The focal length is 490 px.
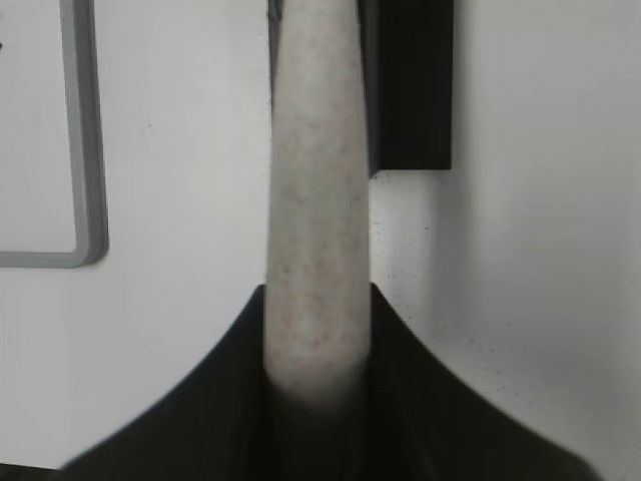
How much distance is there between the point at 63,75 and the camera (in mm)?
228

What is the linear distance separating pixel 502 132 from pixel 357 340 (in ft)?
0.498

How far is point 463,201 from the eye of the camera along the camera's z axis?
8.52 inches

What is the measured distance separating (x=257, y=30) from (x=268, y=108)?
3.4 centimetres

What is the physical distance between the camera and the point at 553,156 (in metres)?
0.208

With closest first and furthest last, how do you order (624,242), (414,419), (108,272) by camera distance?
(414,419)
(624,242)
(108,272)

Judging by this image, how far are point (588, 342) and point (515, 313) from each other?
33mm

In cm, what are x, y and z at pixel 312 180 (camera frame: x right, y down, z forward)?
(-0.2, -0.7, 8.8)

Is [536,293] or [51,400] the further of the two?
[51,400]

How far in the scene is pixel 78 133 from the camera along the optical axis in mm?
231

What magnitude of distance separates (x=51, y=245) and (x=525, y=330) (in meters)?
0.226

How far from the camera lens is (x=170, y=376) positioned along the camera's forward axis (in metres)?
0.248

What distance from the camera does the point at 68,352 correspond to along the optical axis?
0.834 feet

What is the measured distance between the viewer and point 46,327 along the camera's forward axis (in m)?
0.254

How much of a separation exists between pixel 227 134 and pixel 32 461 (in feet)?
0.682

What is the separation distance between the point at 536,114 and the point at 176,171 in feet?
0.531

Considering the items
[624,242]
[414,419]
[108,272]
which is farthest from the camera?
[108,272]

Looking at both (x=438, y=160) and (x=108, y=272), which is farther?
(x=108, y=272)

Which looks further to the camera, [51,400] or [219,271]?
[51,400]

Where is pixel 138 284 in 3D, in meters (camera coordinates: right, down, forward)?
(-0.091, 0.031, 0.244)

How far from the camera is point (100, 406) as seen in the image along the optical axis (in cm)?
25.6

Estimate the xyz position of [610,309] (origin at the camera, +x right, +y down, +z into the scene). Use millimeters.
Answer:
(124, 38, 214)

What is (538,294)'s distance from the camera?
0.713ft
